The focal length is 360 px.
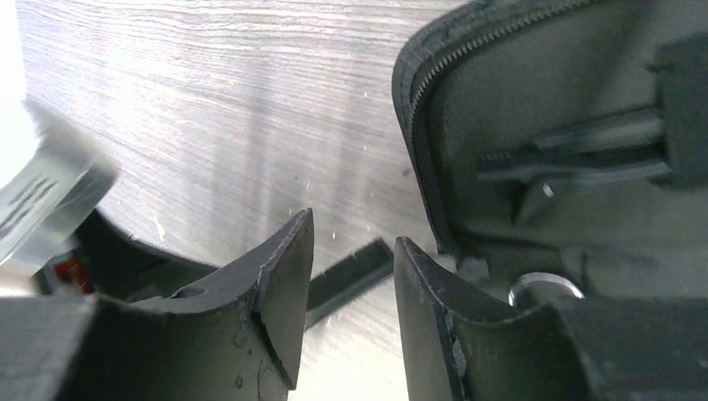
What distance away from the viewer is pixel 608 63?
9.7 cm

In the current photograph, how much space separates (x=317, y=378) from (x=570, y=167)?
20.0cm

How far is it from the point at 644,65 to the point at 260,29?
0.605ft

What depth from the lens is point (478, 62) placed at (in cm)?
11.1

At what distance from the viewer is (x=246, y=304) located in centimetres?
7.4

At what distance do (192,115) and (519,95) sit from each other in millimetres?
227

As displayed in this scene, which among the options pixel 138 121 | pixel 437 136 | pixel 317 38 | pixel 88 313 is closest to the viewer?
pixel 88 313

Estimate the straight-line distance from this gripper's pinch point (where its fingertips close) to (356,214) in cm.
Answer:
4.4

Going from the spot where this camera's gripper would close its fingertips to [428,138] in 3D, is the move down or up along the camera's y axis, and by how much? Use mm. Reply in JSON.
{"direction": "up", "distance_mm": 40}

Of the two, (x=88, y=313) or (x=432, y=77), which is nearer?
(x=88, y=313)

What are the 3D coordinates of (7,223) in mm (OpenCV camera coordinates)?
(-103, 6, 106)

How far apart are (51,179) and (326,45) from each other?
0.13 metres

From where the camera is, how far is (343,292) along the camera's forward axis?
0.19 m

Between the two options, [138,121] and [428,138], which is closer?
[428,138]

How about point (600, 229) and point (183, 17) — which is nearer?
point (600, 229)

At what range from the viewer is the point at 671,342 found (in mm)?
32

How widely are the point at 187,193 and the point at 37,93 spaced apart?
0.32m

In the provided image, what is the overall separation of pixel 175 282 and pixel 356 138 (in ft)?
0.45

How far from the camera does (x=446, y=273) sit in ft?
0.33

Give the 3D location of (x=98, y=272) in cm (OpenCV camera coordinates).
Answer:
(-13.1, 3.6, 18.2)

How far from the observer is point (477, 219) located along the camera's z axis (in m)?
0.14

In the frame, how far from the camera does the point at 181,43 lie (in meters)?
0.25

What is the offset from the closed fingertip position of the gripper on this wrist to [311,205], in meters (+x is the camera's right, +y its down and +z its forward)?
(-0.023, -0.015, 0.060)

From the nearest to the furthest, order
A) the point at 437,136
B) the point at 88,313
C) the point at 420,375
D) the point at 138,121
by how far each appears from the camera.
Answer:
the point at 88,313, the point at 420,375, the point at 437,136, the point at 138,121

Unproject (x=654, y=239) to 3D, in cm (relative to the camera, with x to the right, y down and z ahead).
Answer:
(9.8, 1.2, 11.8)

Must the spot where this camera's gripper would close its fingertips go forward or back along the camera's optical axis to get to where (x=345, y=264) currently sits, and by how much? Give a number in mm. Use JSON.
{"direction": "forward", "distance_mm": 45}

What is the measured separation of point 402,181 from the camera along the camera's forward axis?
17.4 centimetres
